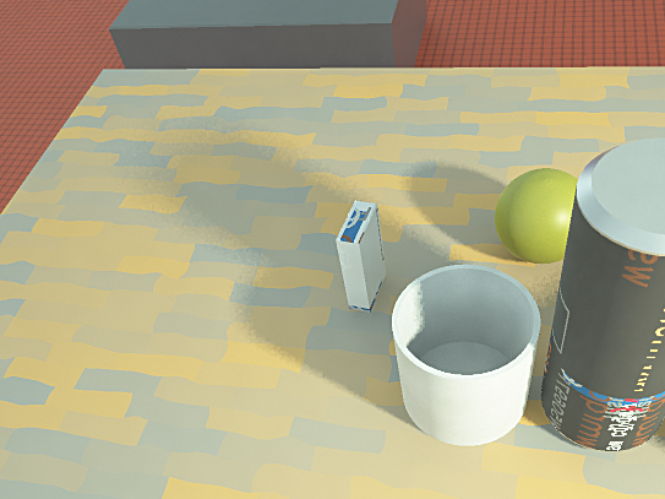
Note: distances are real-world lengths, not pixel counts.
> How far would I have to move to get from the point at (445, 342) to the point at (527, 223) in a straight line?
2.8 in
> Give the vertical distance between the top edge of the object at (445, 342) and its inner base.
2.1 in
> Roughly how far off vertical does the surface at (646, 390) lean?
0°
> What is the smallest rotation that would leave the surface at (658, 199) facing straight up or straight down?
0°
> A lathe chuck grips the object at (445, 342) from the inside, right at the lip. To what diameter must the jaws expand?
2.2 in
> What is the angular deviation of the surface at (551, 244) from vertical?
8°
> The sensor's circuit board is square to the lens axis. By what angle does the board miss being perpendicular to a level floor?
46°
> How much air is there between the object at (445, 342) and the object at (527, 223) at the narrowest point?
1.8 in
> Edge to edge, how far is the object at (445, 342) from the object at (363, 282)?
1.5 in
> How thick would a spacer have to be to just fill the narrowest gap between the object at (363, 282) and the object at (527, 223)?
2.4 in
